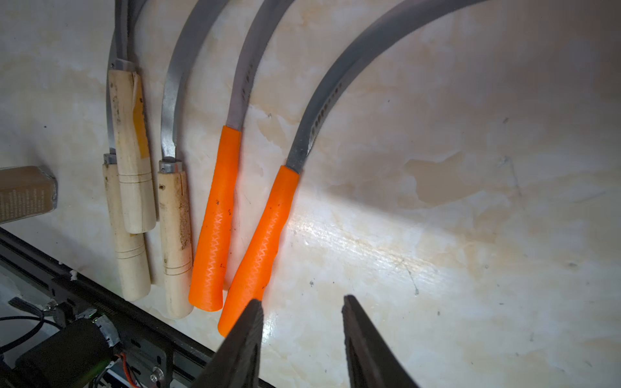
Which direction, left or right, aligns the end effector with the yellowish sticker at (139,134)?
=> Left.
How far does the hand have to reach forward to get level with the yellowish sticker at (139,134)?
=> Something like 11.8 cm.
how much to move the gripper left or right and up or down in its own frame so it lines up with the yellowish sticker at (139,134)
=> Shift 13.9 cm left and 4.3 cm up.
